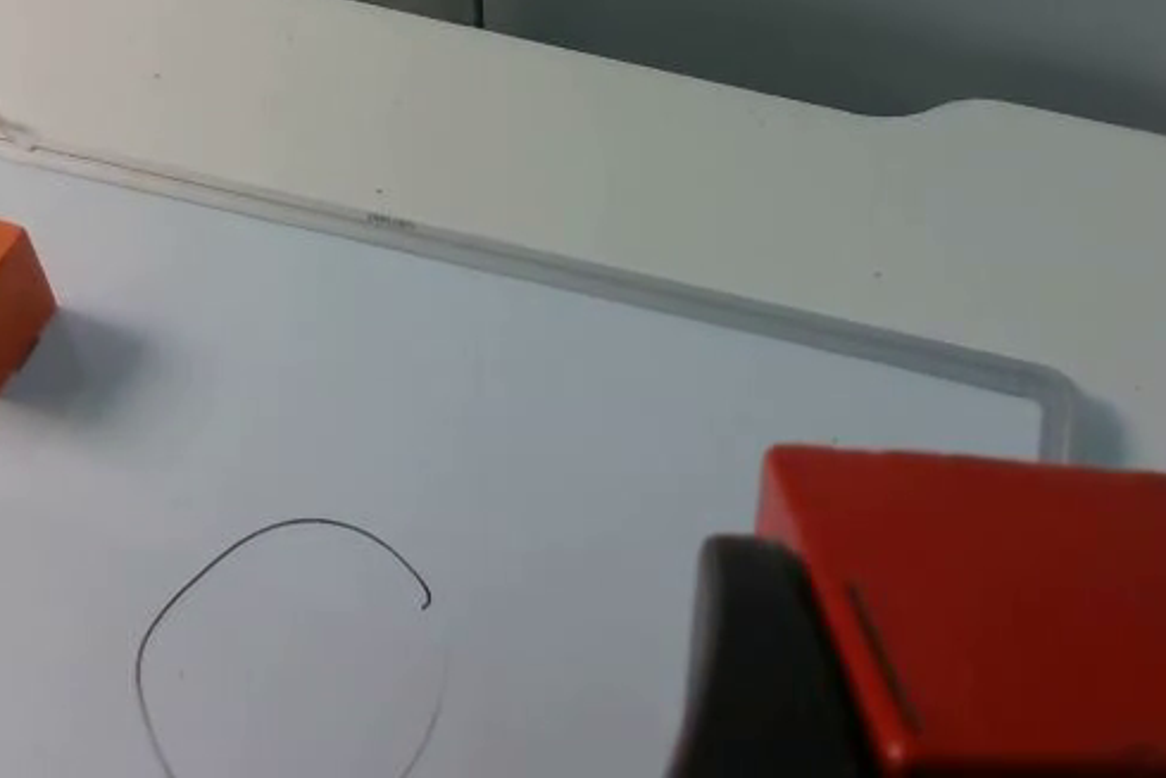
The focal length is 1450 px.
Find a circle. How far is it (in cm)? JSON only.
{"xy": [289, 648], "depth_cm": 51.2}
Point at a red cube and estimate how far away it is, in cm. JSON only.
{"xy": [1043, 586], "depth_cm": 11.3}
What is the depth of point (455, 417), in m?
0.574
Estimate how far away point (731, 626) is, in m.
0.097
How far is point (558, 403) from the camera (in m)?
0.579
